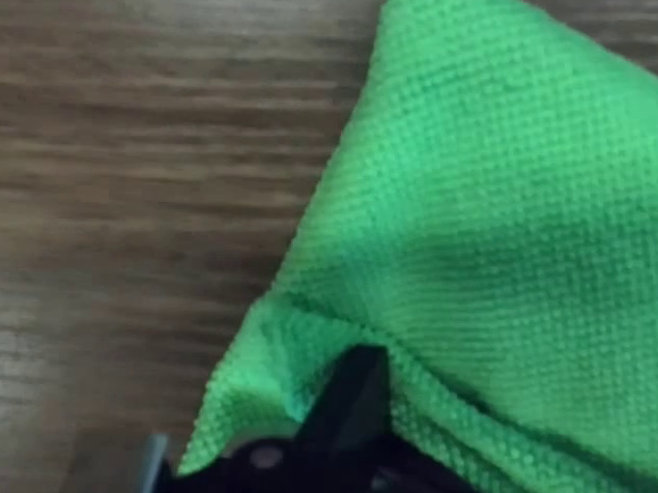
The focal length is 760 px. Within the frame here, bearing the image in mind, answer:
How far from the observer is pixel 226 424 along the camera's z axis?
0.476ft

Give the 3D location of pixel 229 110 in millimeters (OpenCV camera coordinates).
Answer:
(-19, -27, 156)

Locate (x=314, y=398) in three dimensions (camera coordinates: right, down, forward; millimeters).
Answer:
(-3, 29, 144)

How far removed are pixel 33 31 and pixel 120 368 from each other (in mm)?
70

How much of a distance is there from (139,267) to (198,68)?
0.043 meters

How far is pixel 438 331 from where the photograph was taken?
149 millimetres

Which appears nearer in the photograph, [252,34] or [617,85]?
[617,85]

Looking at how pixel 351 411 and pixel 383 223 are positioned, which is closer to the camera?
pixel 351 411

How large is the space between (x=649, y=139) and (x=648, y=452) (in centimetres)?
6.2

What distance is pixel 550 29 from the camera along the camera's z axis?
0.438ft

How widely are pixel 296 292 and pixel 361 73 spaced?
0.044m

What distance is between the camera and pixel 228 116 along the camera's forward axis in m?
0.157

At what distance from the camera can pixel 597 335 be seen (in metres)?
0.140

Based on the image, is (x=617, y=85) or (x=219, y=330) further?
(x=219, y=330)

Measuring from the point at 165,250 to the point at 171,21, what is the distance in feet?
0.148

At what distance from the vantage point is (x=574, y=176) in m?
0.134

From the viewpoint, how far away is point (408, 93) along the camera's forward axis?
139 mm

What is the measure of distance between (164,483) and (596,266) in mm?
83

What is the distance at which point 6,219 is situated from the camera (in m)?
0.171

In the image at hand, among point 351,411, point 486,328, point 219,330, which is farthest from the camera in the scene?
point 219,330

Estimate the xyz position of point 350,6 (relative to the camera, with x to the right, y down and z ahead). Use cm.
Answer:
(0.5, -4.5, 14.8)

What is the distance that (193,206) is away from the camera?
0.531 feet

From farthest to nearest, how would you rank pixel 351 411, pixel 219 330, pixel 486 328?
pixel 219 330 → pixel 486 328 → pixel 351 411
